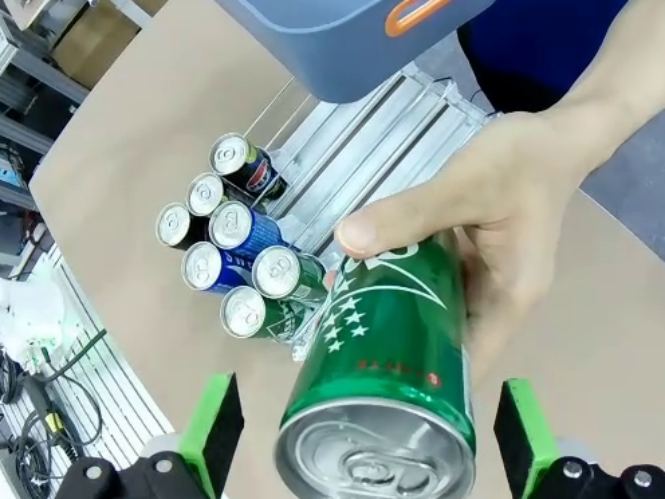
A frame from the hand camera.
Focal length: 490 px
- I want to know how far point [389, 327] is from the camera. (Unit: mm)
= 154
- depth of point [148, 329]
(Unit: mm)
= 689
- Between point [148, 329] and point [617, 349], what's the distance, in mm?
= 630
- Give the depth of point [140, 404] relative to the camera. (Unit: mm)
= 823
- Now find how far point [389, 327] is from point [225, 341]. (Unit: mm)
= 519
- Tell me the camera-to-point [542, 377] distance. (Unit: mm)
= 495
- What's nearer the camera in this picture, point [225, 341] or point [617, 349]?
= point [617, 349]
